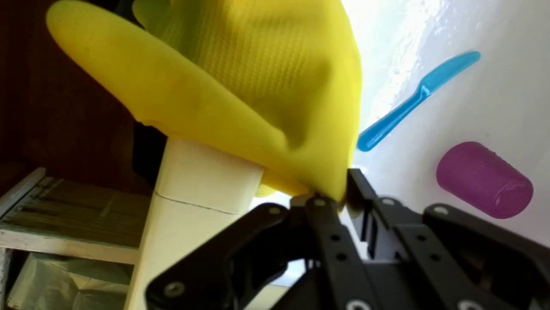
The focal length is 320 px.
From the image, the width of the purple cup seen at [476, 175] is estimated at 6.5 centimetres.
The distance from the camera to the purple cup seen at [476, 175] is 37.1 centimetres.
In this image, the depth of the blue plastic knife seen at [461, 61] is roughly 36.3 centimetres.
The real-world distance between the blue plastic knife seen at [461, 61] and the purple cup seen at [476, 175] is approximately 13.4 centimetres.
